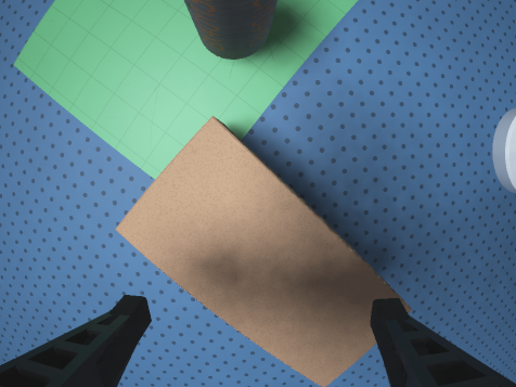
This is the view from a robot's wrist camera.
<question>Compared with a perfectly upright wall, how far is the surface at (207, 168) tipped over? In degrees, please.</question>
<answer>90°</answer>
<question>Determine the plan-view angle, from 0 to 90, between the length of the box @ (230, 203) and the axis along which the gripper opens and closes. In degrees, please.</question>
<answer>45°</answer>
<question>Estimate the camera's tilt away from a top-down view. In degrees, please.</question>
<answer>10°</answer>
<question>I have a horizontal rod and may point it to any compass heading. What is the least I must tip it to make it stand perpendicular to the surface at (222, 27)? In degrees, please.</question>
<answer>0°</answer>
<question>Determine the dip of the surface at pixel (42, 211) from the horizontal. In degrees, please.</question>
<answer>0°</answer>
